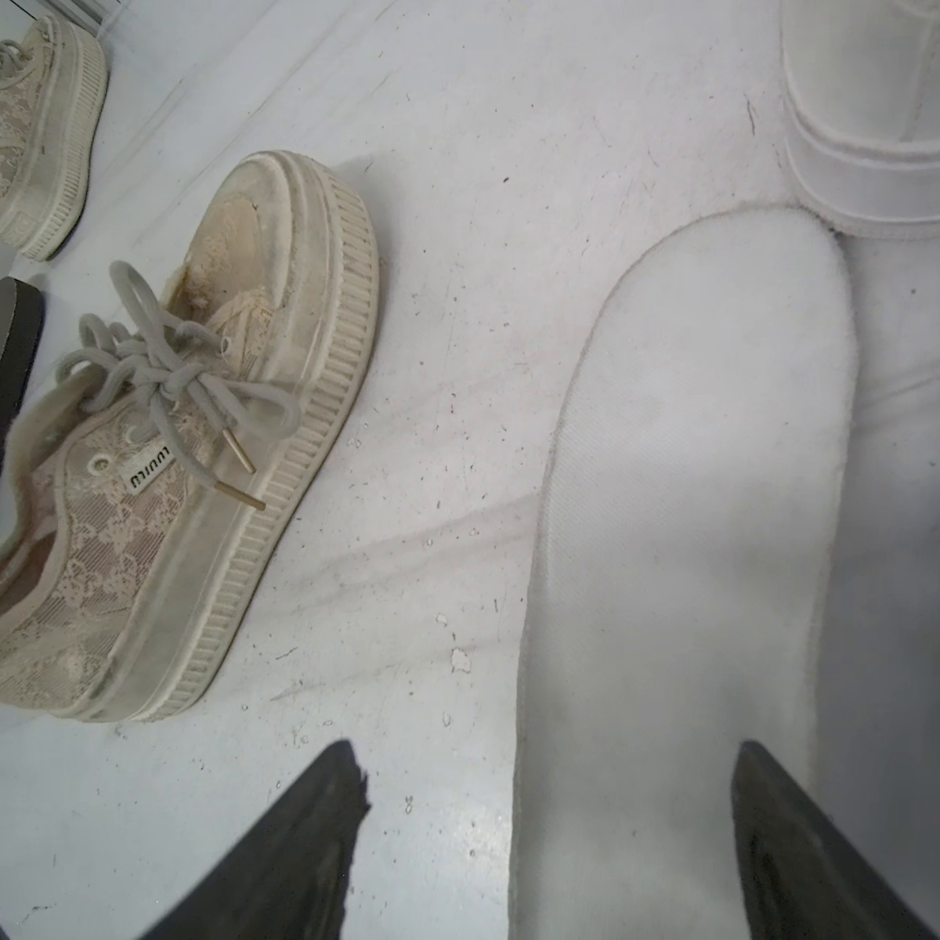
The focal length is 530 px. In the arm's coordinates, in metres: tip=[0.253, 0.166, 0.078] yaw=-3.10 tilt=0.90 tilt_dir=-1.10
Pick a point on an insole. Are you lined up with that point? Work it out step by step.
Insole: at (693, 478)
Spot straight below the gripper: (652, 732)
Error right in the image ≈ 0.019 m
Error up in the image ≈ 0.065 m
Image right, in the arm's axes = (cos(yaw), sin(yaw)) = (cos(-3.10), sin(-3.10)) = (-0.999, -0.042)
Image up, in the arm's axes = (-sin(yaw), cos(yaw)) = (0.042, -0.999)
Move = error right × image right + error up × image up = 0.019 × (-0.999, -0.042) + 0.065 × (0.042, -0.999) = (-0.016, -0.066) m
Goal = tip + move = (0.253, 0.166) + (-0.016, -0.066) = (0.237, 0.100) m
Distance to move = √((-0.016)² + (-0.066)²) = 0.068 m
Lined up (within 0.02 m)? 0.068 ≥ 0.02, so no
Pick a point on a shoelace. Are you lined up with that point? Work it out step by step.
Shoelace: at (139, 357)
Spot straight below the gripper: (652, 732)
Error right in the image ≈ -0.176 m
Error up in the image ≈ 0.120 m
Image right, in the arm's axes = (cos(yaw), sin(yaw)) = (cos(-3.10), sin(-3.10)) = (-0.999, -0.042)
Image up, in the arm's axes = (-sin(yaw), cos(yaw)) = (0.042, -0.999)
Move = error right × image right + error up × image up = -0.176 × (-0.999, -0.042) + 0.120 × (0.042, -0.999) = (0.181, -0.112) m
Goal = tip + move = (0.253, 0.166) + (0.181, -0.112) = (0.434, 0.054) m
Distance to move = √(0.181² + (-0.112)²) = 0.213 m
Lined up (within 0.02 m)? 0.213 ≥ 0.02, so no
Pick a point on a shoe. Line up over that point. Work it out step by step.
Shoe: at (160, 478)
Spot straight below the gripper: (652, 732)
Error right in the image ≈ -0.178 m
Error up in the image ≈ 0.079 m
Image right, in the arm's axes = (cos(yaw), sin(yaw)) = (cos(-3.10), sin(-3.10)) = (-0.999, -0.042)
Image up, in the arm's axes = (-sin(yaw), cos(yaw)) = (0.042, -0.999)
Move = error right × image right + error up × image up = -0.178 × (-0.999, -0.042) + 0.079 × (0.042, -0.999) = (0.181, -0.071) m
Goal = tip + move = (0.253, 0.166) + (0.181, -0.071) = (0.434, 0.095) m
Distance to move = √(0.181² + (-0.071)²) = 0.194 m
Lined up already (within 0.02 m)? 0.194 ≥ 0.02, so no
